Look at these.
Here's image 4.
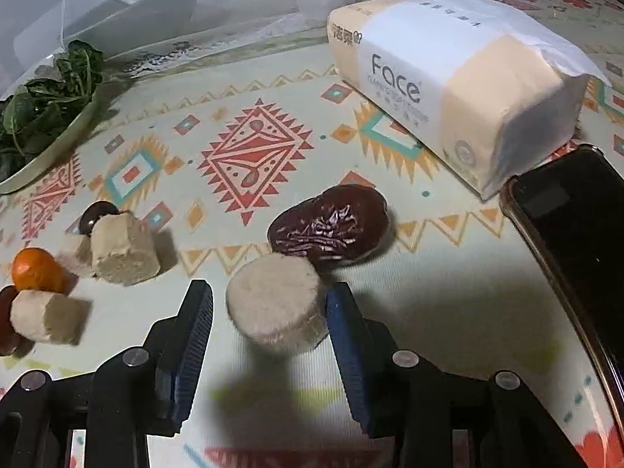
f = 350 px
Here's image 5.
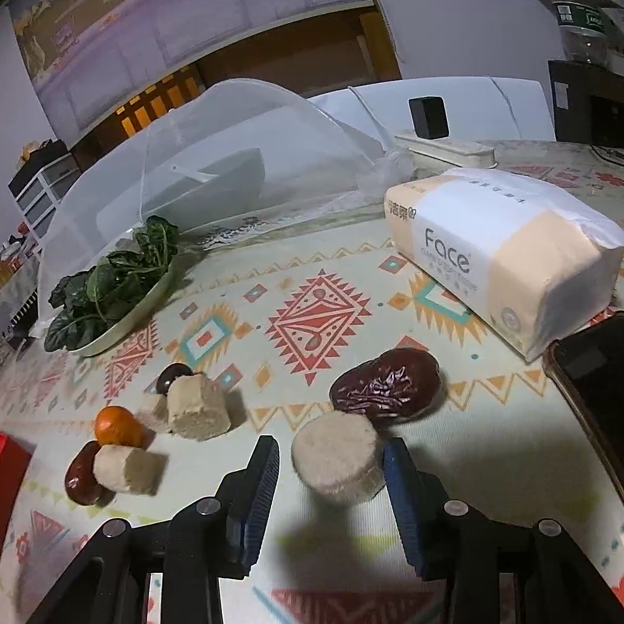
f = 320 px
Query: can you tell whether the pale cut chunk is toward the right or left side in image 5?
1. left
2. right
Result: 1
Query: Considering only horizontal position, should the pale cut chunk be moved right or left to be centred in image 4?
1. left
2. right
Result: 2
